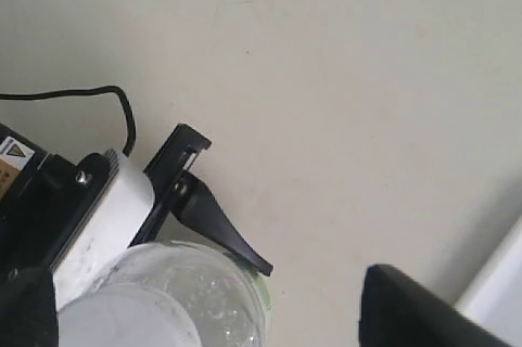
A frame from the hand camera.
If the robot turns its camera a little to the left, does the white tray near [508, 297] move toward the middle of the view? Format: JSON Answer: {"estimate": "no"}
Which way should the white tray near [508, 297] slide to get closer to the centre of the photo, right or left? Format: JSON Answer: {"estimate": "left"}
